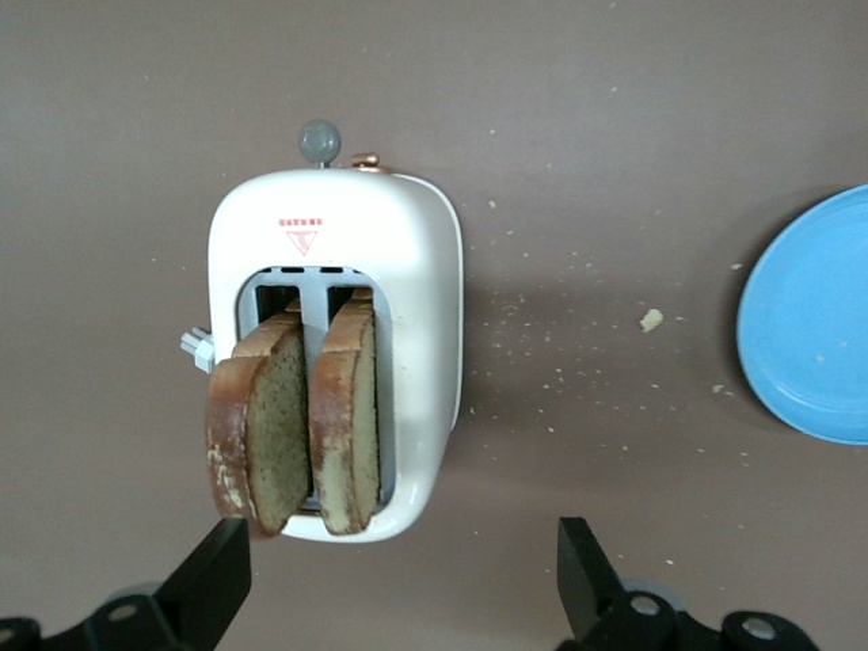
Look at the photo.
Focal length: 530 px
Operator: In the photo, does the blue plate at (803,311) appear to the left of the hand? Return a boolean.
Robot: False
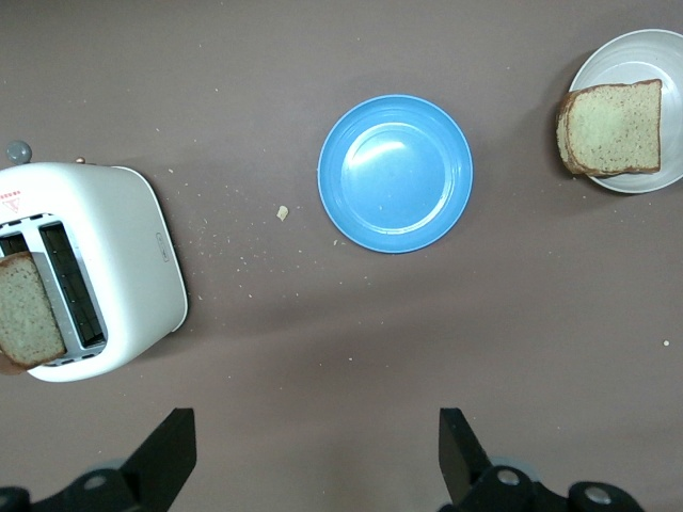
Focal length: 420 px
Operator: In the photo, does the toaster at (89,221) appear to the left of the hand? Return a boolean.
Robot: True
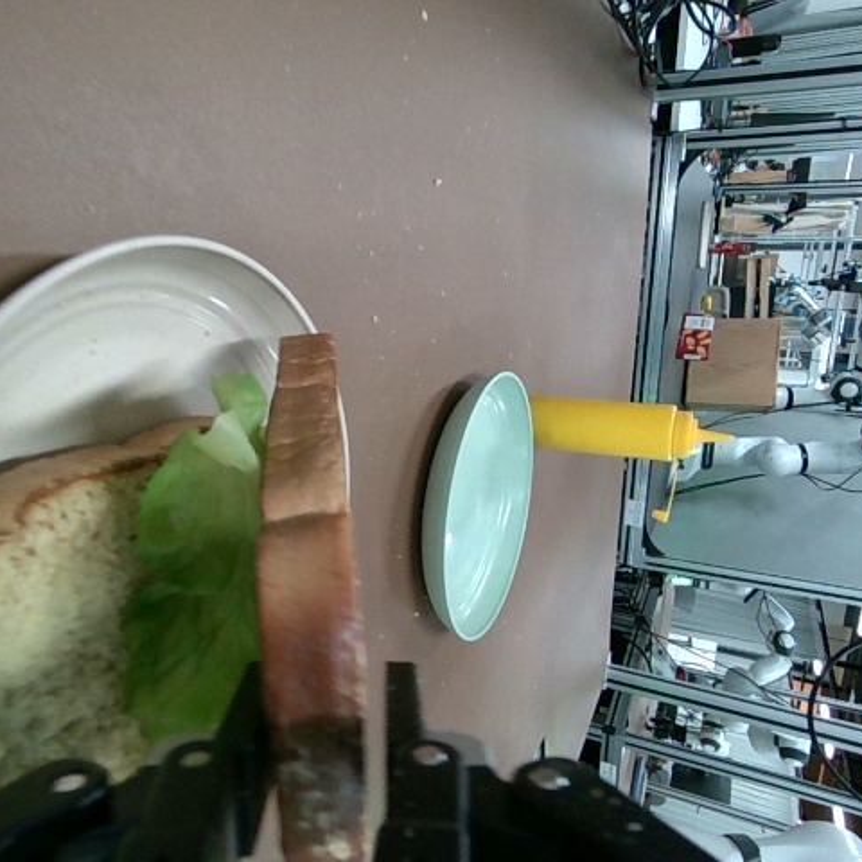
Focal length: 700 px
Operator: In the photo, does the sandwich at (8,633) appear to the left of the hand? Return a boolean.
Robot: True
